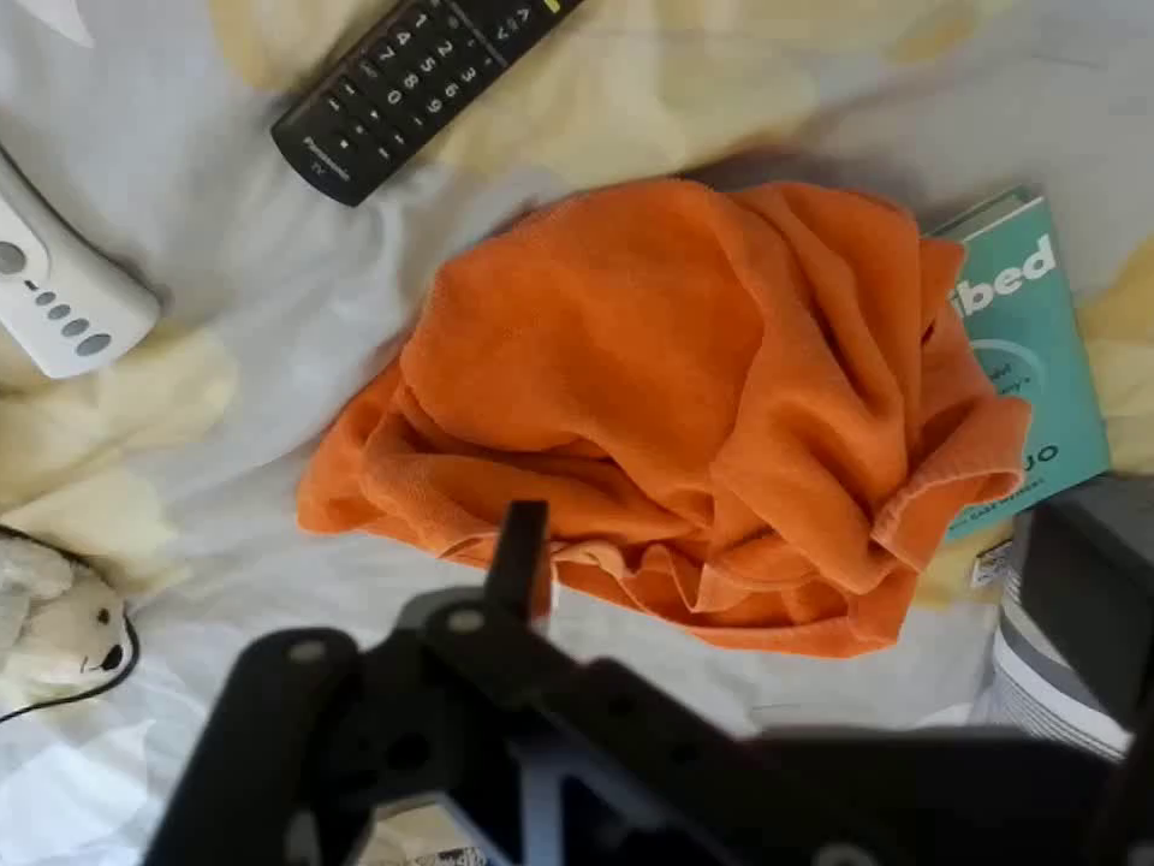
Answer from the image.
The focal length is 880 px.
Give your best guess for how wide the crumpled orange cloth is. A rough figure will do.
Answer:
Approx. 31 centimeters
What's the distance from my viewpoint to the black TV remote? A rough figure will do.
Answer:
Approx. 39 centimeters
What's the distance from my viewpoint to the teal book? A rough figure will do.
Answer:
Approx. 54 centimeters
